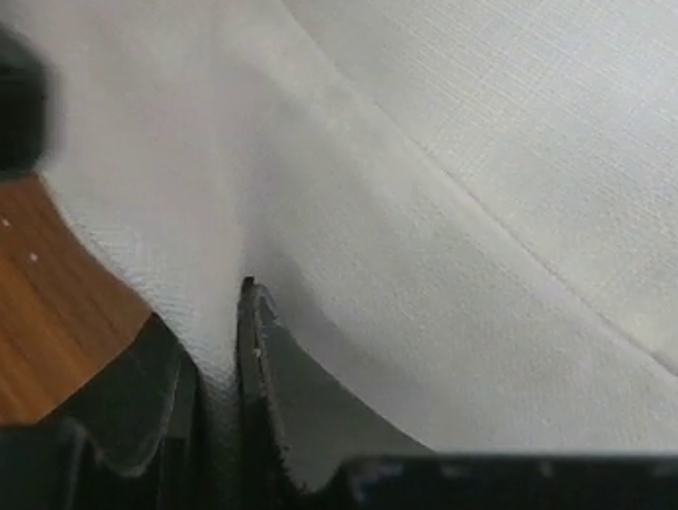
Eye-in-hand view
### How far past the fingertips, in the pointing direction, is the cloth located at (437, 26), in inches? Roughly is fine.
about 1 in

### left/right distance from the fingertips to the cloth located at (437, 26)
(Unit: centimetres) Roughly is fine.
right by 4 cm

